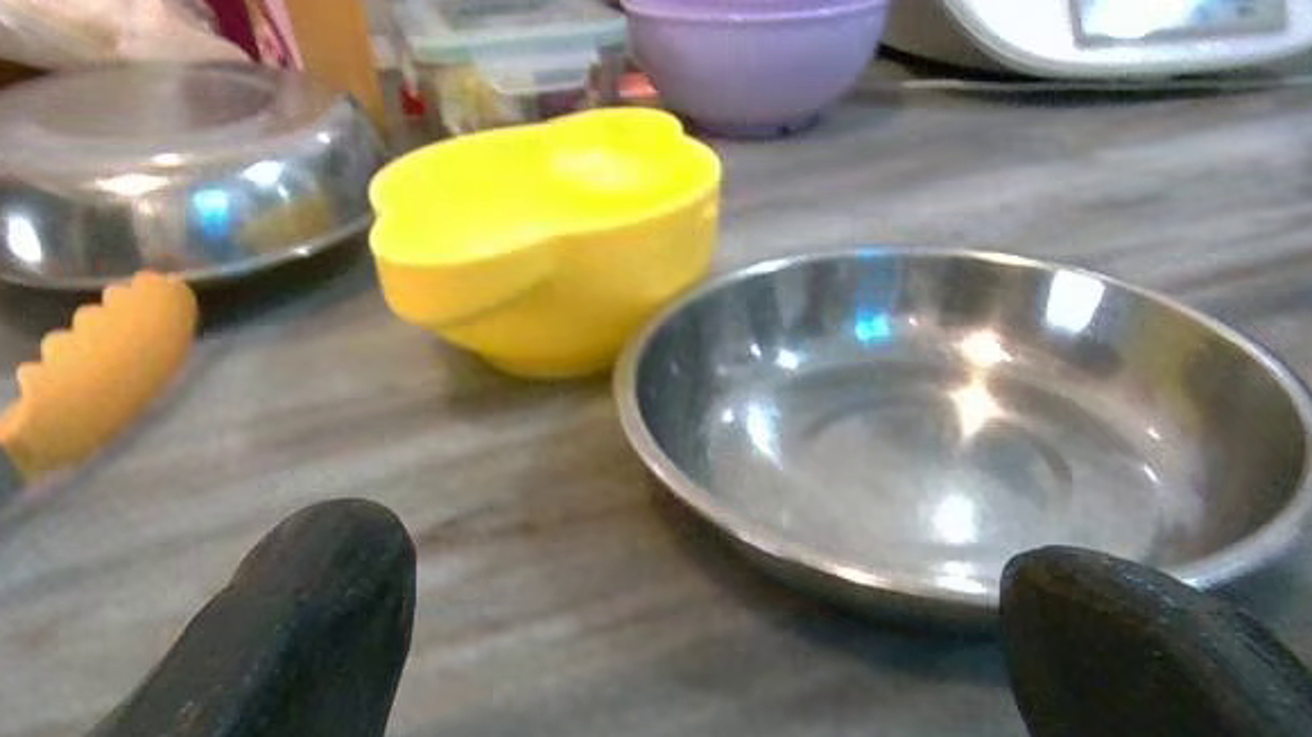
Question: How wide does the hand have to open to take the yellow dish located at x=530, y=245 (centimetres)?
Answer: 9.5 centimetres.

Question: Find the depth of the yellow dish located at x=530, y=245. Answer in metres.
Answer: 0.231 metres.

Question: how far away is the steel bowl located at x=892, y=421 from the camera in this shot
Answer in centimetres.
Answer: 25.1 centimetres.

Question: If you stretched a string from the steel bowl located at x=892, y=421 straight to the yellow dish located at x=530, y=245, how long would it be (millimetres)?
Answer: 107 millimetres.

